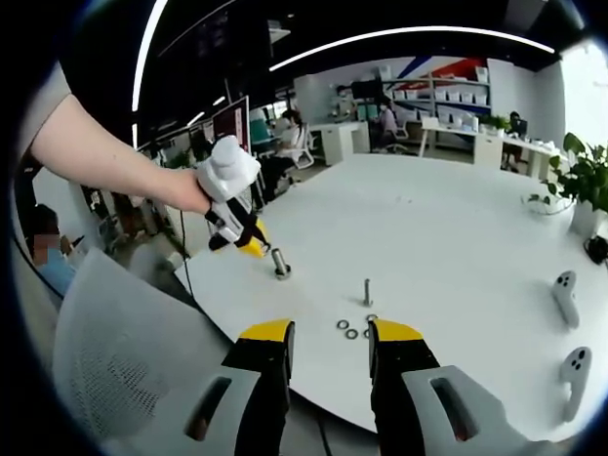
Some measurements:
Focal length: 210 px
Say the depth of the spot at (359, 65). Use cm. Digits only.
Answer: 435.2
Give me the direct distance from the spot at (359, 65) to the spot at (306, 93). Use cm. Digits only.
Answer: 180.9
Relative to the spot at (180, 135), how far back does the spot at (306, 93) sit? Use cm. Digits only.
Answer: 92.6
